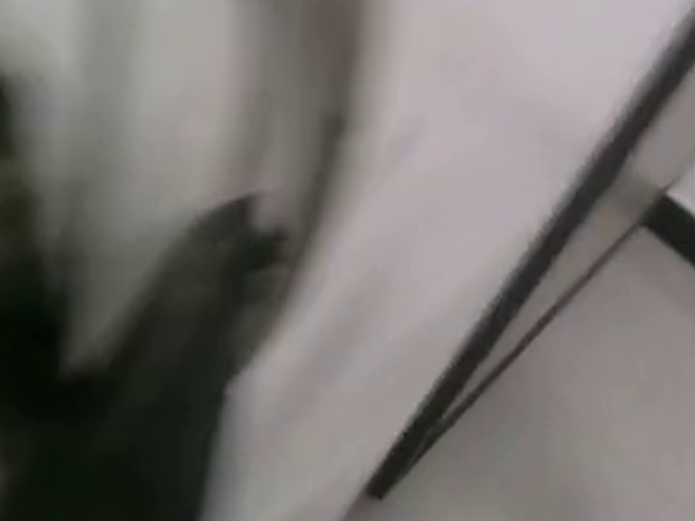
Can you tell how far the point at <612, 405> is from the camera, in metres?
1.026
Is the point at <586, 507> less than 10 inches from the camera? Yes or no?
no
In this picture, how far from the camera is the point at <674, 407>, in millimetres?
1058
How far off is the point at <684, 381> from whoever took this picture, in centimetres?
107.8
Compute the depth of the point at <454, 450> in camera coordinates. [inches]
35.4
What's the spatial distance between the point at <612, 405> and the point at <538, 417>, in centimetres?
13.0
